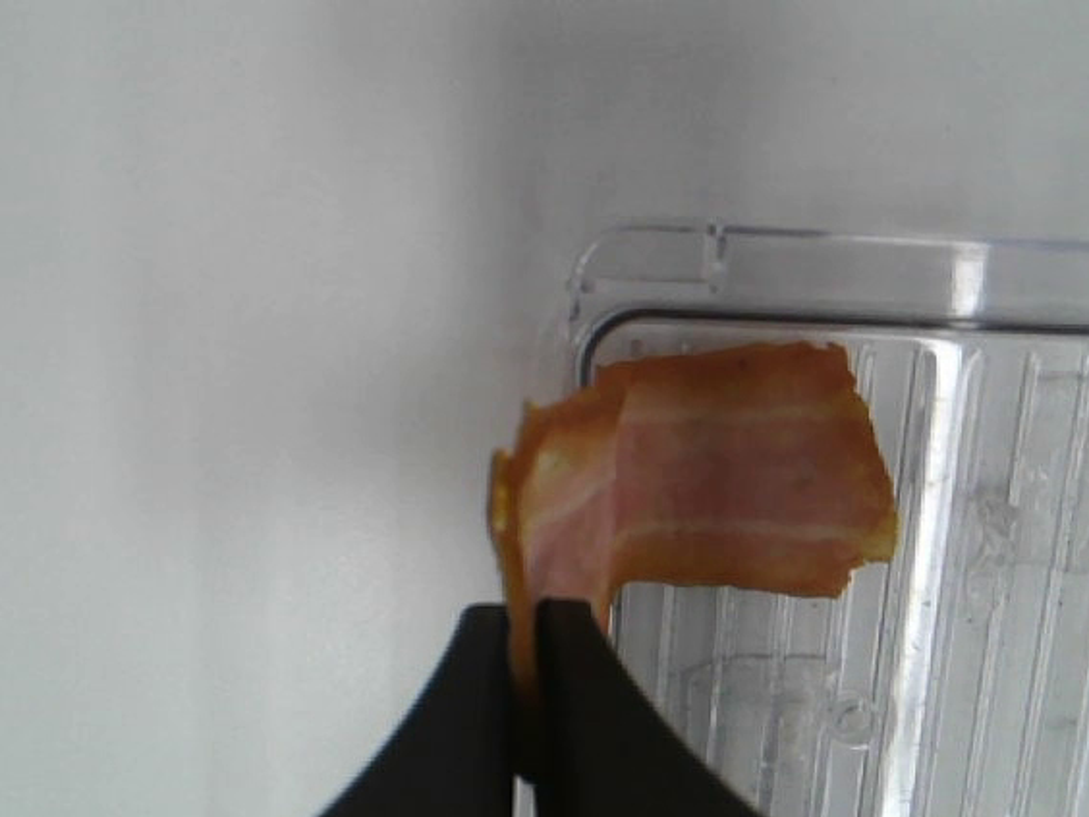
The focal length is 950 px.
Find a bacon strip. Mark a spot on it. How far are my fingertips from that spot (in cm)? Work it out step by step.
Where the fingertips would meet: at (519, 671), depth ≈ 12.1 cm
Bacon strip: at (723, 468), depth ≈ 18.2 cm
Forward = object depth − fingertip depth = 18.2 − 12.1 = 6.1 cm
Right of the fingertips ≈ 3.9 cm
Down from the fingertips ≈ -2.3 cm
Distance = √(forward² + right² + down²) = √(6.1² + 3.9² + (-2.3)²) = 7.6 cm
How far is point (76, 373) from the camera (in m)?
0.17
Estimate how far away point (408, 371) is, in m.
0.18
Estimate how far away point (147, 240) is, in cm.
17.2
